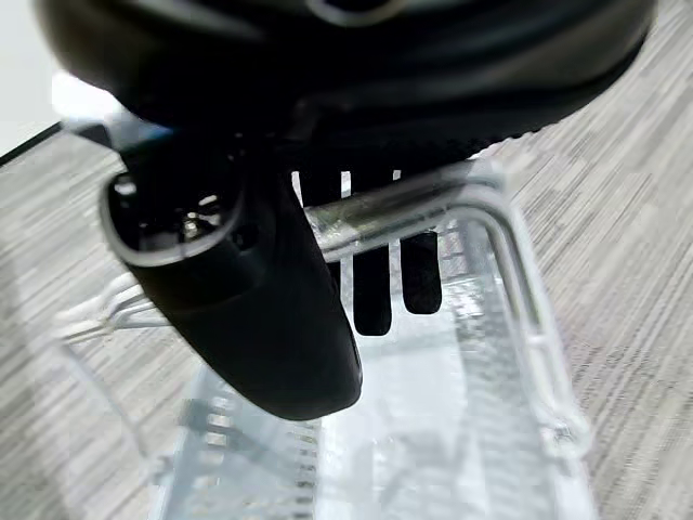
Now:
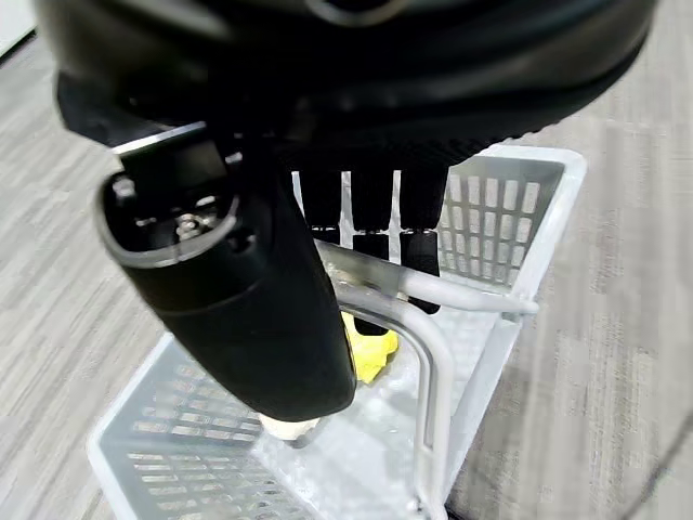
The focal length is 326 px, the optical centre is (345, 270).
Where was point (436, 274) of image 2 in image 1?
moved
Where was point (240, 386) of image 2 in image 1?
on the gripper
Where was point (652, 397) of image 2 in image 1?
out of view
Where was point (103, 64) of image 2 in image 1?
on the gripper
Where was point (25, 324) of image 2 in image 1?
hidden
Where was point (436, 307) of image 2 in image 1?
moved
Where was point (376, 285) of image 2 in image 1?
moved
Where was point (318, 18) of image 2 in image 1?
on the gripper
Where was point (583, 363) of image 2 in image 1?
out of view
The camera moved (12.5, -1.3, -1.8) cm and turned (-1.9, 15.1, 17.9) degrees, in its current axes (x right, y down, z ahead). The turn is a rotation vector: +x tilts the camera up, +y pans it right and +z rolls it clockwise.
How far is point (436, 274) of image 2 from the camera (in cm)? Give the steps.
Match in image 1: it moved, so can't triangulate
Depth ≈ 14.0 cm
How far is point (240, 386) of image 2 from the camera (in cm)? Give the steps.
Match in image 1: it moves with the camera, so can't triangulate
Depth ≈ 7.8 cm
